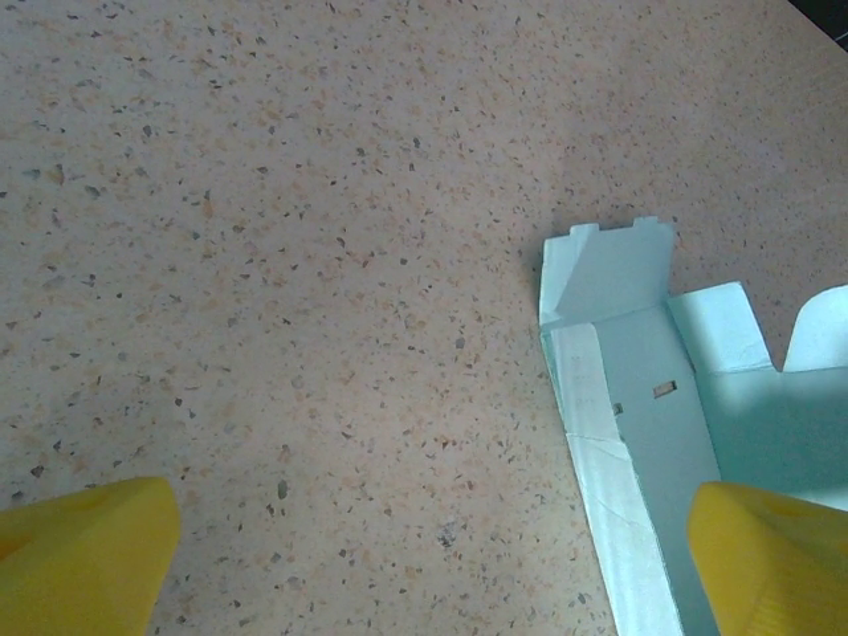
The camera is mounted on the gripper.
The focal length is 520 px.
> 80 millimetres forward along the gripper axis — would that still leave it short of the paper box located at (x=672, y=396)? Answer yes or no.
Yes
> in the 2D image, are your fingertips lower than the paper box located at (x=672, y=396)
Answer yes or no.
Yes
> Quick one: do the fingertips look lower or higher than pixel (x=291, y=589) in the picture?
Higher
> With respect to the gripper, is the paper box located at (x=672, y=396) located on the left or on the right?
right
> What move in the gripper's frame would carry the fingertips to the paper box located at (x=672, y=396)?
Right: 124 millimetres / down: 84 millimetres / forward: 152 millimetres
